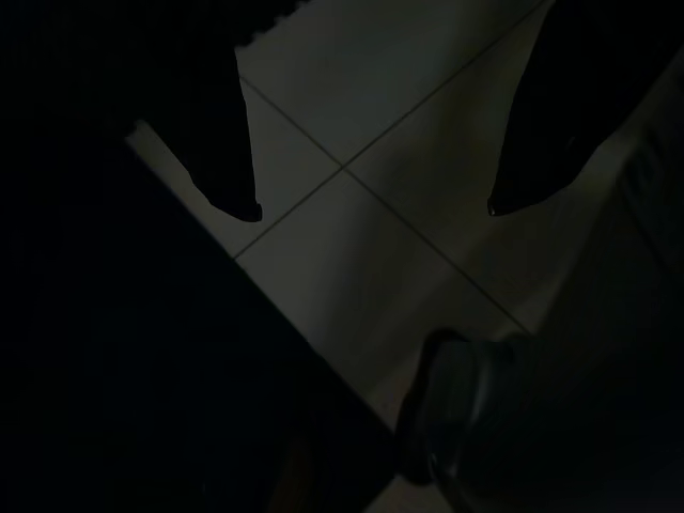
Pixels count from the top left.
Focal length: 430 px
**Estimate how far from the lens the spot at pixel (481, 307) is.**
59.8 centimeters

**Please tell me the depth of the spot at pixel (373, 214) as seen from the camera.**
66.5 centimeters

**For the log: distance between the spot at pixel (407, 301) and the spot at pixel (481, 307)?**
10.3 centimeters

